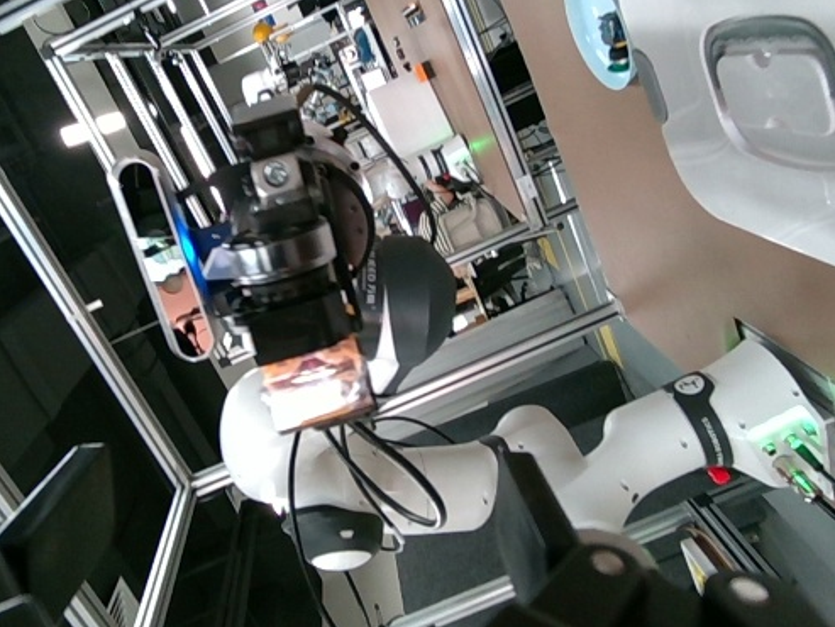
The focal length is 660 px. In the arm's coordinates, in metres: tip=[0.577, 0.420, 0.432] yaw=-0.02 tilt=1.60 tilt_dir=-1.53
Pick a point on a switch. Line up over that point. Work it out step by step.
Switch: at (315, 392)
Spot straight below the gripper: right of the picture
Offset right in the picture ~ 0.003 m
Offset up in the picture ~ -0.052 m
Picture right, in the arm's axes = (cos(yaw), sin(yaw)) = (cos(-0.02), sin(-0.02)) = (1.000, -0.020)
Picture up, in the arm's axes = (-sin(yaw), cos(yaw)) = (0.020, 1.000)
Move = offset right * picture right + offset up * picture up = 0.003 * (1.000, -0.020) + (-0.052) * (0.020, 1.000) = (0.002, -0.052) m
Target = tip + move = (0.577, 0.420) + (0.002, -0.052) = (0.579, 0.368) m
Length of the move = sqrt(0.002**2 + (-0.052)**2) = 0.052 m
Lined up to begin with (within 0.02 m)? 0.052 >= 0.02, so no
